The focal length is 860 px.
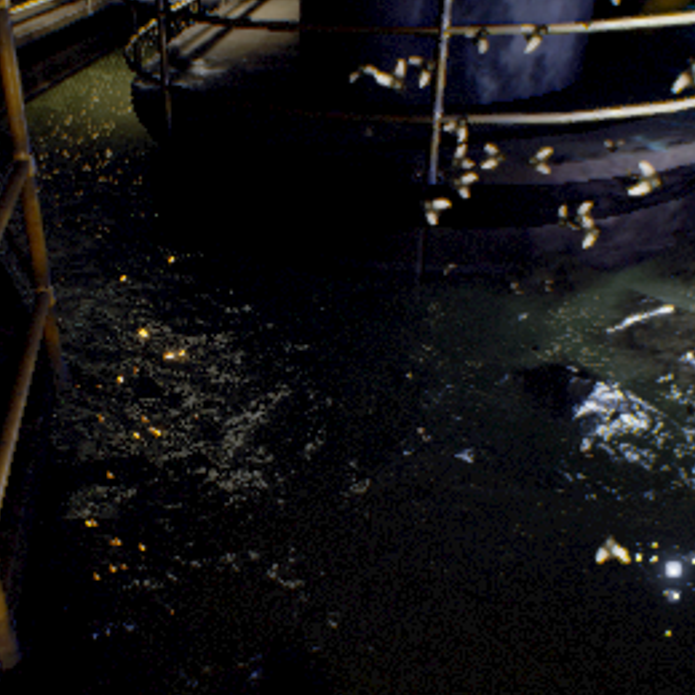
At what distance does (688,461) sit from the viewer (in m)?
4.15

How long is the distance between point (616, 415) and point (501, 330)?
1075mm

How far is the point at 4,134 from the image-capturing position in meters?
2.85

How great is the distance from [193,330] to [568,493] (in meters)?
2.45

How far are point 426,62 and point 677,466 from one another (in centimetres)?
343

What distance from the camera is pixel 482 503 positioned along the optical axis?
13.0ft

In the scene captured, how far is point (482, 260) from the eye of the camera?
5.54 metres

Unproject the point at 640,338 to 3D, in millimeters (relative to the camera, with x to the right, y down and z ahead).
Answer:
(1477, -34, 4784)

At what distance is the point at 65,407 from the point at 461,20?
3.67 m

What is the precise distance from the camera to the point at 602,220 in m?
5.63

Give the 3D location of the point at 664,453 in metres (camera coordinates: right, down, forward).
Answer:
(1.39, 0.49, 4.16)

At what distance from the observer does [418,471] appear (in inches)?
163

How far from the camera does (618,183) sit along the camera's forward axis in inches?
208

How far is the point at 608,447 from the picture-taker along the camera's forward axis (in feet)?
13.6

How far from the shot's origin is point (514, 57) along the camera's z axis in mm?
6186

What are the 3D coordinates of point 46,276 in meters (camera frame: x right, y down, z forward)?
(-1.04, -0.24, 2.81)
